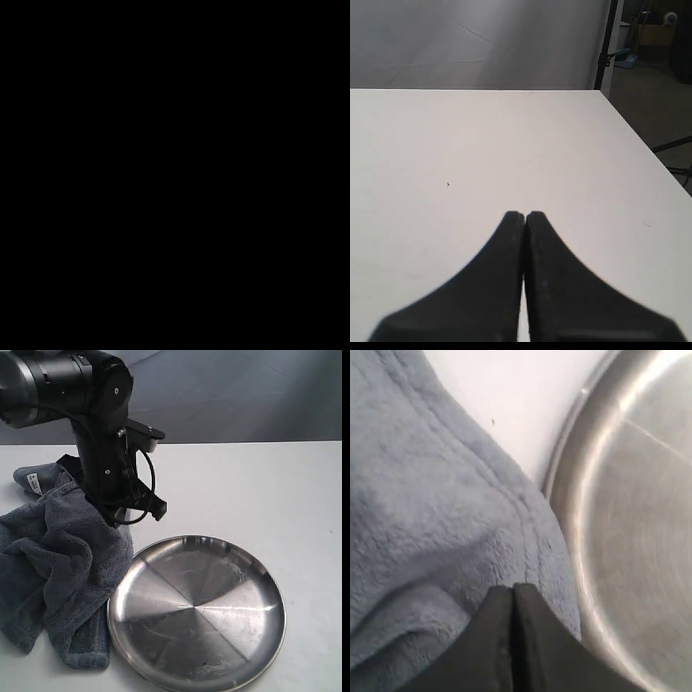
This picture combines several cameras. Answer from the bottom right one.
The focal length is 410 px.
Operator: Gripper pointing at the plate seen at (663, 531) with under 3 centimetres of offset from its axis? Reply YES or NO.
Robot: NO
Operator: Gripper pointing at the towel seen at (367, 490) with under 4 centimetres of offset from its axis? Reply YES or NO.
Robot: NO
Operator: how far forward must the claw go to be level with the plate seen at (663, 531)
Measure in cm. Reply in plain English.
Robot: 9.5 centimetres more.
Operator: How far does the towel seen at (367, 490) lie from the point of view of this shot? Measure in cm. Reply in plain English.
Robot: Approximately 13.8 centimetres.
